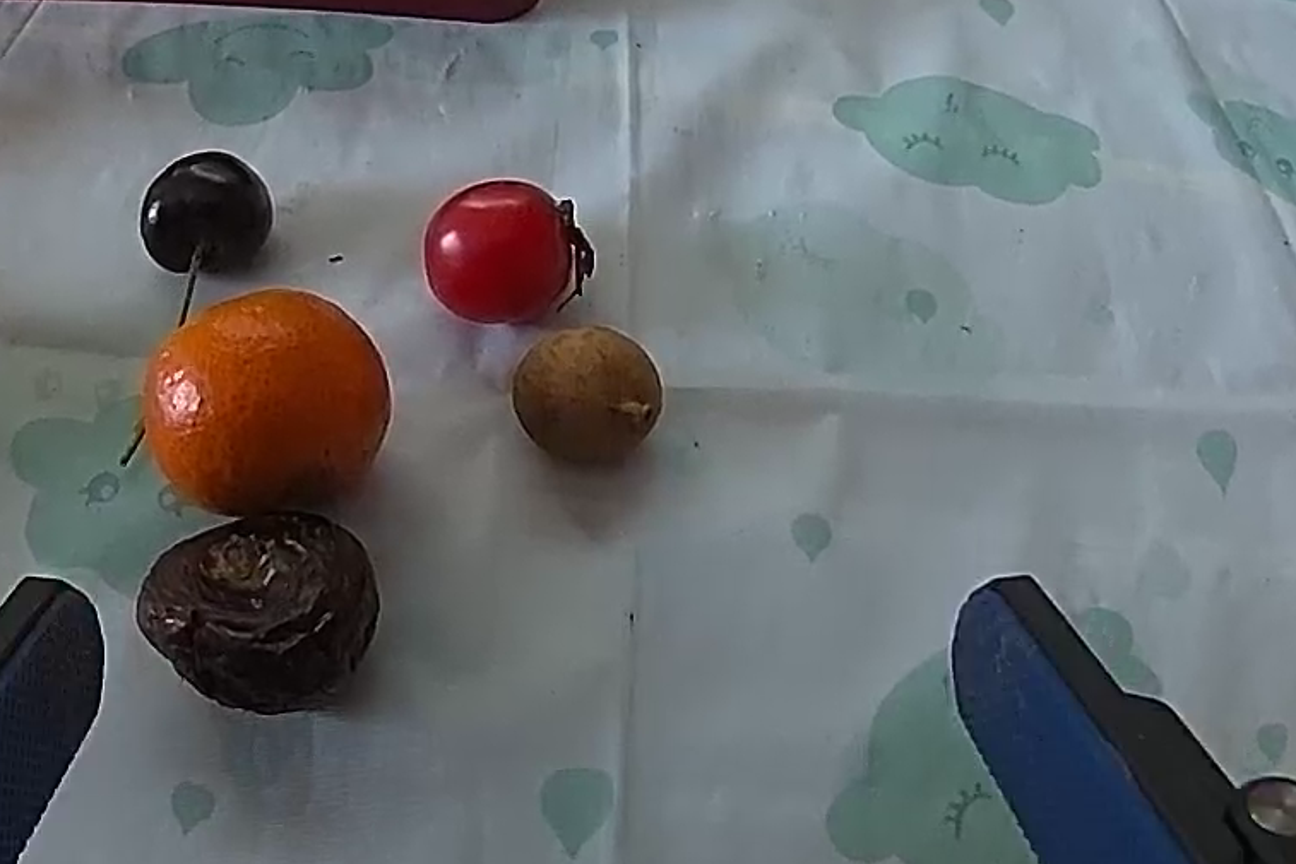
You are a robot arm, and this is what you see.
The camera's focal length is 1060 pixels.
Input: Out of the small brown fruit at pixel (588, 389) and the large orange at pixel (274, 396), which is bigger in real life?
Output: The large orange
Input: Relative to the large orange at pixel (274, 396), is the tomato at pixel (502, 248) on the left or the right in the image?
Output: Right
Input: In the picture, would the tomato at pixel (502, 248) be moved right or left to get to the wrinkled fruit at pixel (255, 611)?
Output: Left
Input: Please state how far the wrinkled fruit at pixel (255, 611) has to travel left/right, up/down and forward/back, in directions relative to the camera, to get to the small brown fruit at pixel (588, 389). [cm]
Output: Right 5.0cm / up 3.1cm / forward 3.2cm
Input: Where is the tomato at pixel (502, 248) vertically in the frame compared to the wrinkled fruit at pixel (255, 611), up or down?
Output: Up
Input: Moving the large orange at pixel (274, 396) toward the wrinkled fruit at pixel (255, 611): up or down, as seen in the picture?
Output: Down
